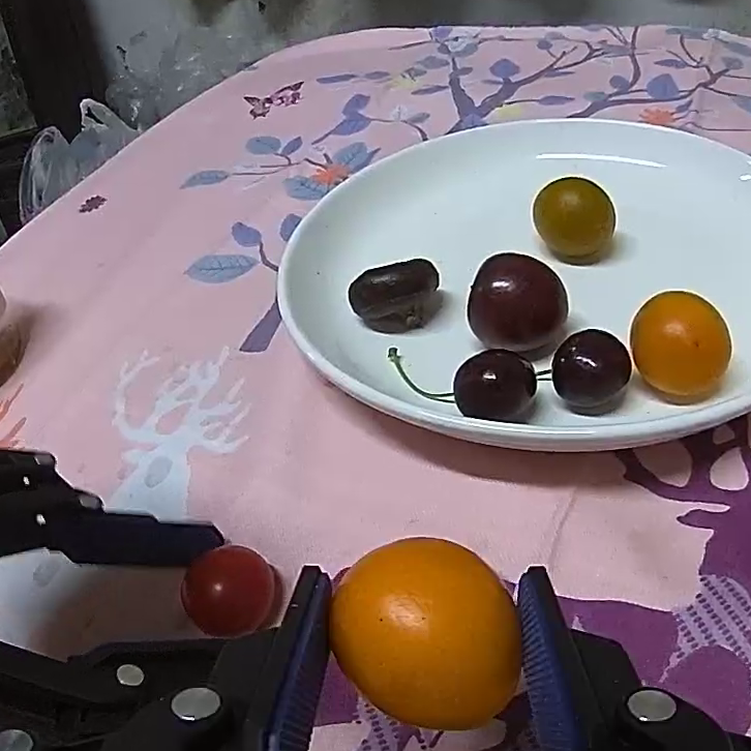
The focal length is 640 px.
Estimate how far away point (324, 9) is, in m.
1.043
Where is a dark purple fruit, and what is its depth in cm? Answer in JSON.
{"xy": [516, 300], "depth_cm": 23.0}
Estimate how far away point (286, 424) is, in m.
0.254
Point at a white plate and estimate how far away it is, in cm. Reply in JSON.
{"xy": [707, 221], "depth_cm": 29.3}
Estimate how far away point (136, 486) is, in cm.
25.1
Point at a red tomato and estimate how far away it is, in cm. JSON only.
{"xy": [229, 590], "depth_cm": 18.6}
